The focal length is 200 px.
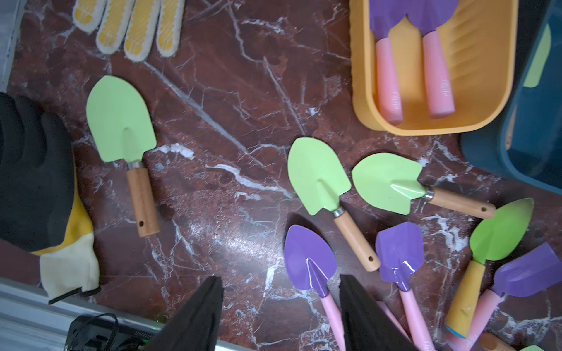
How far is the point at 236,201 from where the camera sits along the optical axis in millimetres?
275

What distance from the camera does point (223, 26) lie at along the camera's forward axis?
0.25 m

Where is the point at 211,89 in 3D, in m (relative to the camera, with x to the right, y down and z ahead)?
(-0.090, -0.104, 0.258)

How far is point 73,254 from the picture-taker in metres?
0.26

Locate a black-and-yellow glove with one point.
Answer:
[33,169]

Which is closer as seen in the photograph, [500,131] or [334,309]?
[500,131]

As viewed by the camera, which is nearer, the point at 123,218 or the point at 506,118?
the point at 506,118

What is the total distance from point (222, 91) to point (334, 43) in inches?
6.31

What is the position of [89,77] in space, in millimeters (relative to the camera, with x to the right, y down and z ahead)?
(-241, -115, 248)

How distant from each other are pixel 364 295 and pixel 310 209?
192mm

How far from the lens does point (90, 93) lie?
25.0cm

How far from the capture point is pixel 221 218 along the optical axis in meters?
0.28

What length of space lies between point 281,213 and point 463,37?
319 millimetres

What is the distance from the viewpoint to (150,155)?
0.861ft

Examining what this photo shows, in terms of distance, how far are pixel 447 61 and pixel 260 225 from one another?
332 millimetres

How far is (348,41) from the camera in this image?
26.2 centimetres

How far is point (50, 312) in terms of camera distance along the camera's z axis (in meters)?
0.28

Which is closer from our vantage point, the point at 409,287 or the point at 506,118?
the point at 506,118
